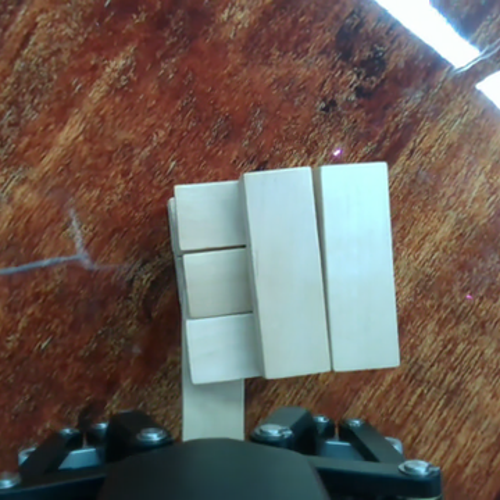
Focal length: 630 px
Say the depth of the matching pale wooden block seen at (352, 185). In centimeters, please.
22.9 cm
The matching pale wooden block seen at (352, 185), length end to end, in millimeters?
75 mm
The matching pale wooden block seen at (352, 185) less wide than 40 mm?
yes
